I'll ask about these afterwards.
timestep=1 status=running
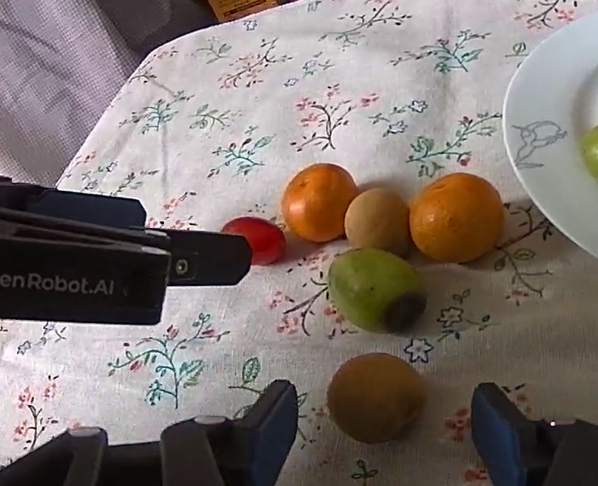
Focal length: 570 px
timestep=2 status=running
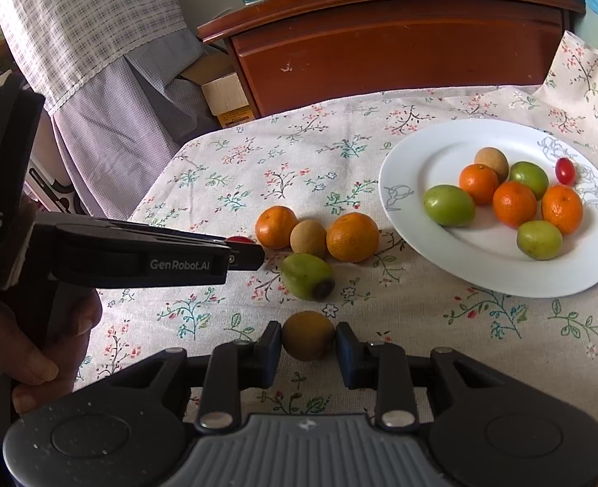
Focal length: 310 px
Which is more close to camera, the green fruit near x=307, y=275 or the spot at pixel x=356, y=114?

the green fruit near x=307, y=275

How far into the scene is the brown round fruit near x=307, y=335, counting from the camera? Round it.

13 cm

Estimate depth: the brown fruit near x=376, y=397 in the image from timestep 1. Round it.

16 cm

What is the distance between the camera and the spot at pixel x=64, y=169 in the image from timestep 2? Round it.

60 cm

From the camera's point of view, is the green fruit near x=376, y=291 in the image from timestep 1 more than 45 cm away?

no

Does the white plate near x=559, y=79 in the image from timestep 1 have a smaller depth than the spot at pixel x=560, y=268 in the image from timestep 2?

no

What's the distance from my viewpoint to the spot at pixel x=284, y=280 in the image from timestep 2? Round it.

19 cm

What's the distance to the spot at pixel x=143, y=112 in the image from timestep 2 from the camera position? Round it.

49 cm

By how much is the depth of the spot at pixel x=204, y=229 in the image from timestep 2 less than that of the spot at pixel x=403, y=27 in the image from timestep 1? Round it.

6 cm

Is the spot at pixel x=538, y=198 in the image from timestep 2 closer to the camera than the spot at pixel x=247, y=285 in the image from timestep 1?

yes

